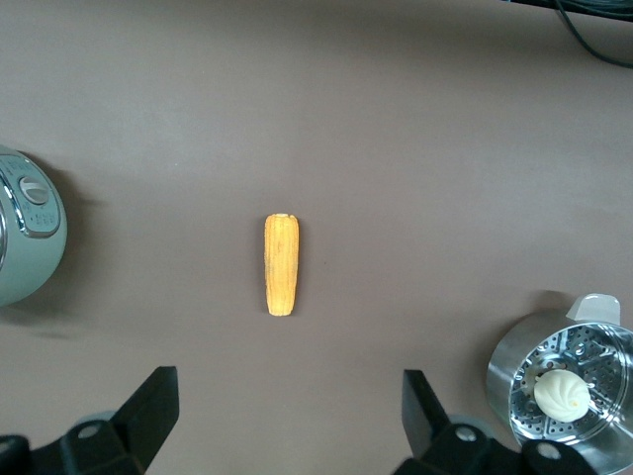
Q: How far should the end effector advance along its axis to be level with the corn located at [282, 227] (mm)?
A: 405 millimeters
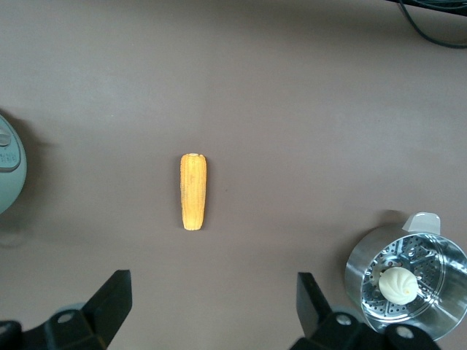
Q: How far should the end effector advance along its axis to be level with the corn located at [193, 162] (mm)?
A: 393 millimeters
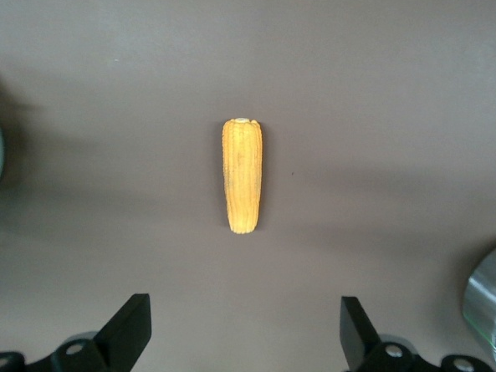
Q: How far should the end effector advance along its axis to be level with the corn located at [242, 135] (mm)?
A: 250 millimeters
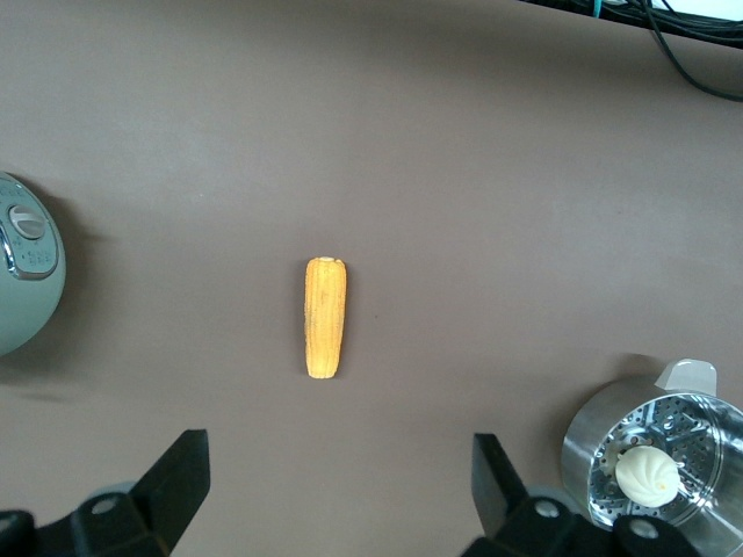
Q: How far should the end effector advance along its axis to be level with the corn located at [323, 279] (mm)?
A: 395 millimeters
